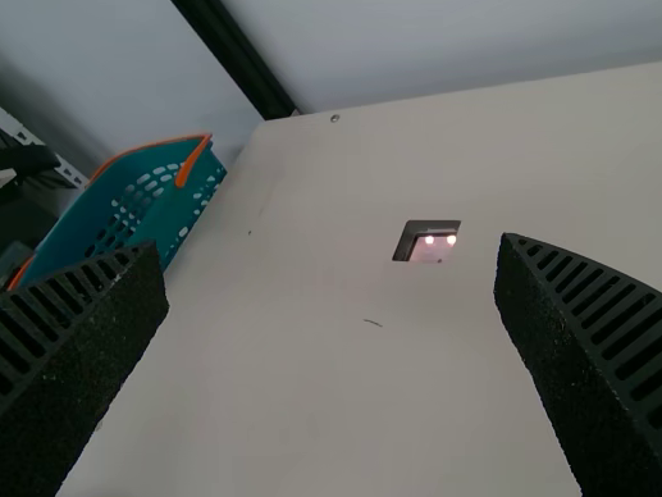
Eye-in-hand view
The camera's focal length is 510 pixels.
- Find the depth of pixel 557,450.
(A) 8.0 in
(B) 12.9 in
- (B) 12.9 in
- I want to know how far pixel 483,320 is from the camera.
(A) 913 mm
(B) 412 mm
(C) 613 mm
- (B) 412 mm
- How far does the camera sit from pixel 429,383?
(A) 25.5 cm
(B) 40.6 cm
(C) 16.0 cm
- (B) 40.6 cm
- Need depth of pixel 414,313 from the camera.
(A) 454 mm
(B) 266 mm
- (A) 454 mm
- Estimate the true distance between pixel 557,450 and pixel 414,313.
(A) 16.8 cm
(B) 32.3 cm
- (A) 16.8 cm
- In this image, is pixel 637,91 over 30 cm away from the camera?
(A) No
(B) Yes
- (B) Yes
